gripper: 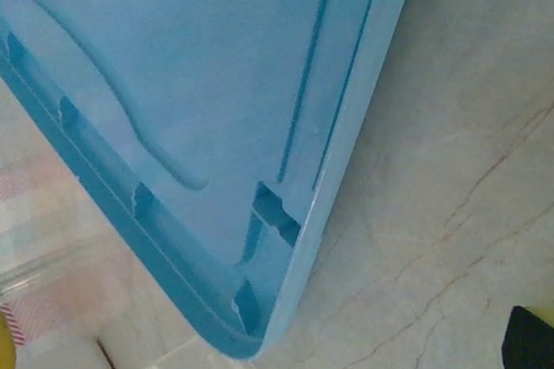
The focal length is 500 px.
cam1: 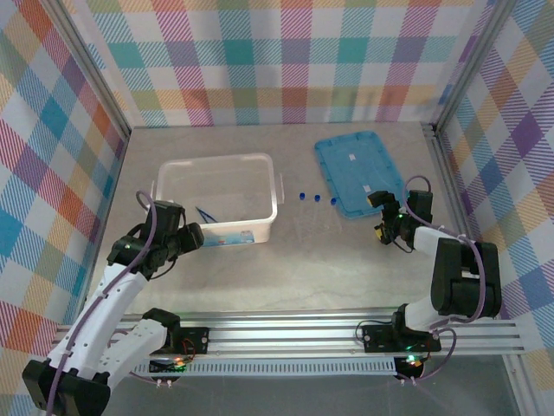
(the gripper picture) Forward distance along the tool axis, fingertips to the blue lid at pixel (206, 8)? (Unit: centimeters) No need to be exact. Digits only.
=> 7
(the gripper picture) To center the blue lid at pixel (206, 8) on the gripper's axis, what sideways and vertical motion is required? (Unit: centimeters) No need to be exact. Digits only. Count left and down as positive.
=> [1, -5]
